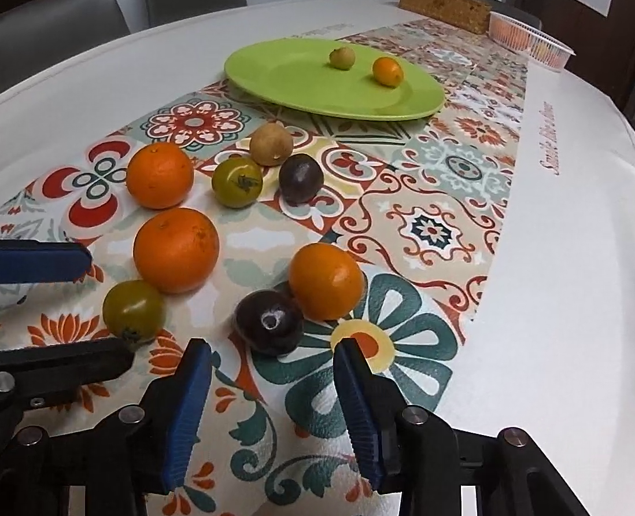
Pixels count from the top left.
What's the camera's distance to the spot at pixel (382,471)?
3 inches

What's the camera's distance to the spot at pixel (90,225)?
7 inches

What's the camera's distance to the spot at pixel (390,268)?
7 inches

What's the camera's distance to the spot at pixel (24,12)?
19 inches

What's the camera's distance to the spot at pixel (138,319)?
5 inches

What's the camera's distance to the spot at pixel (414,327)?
6 inches

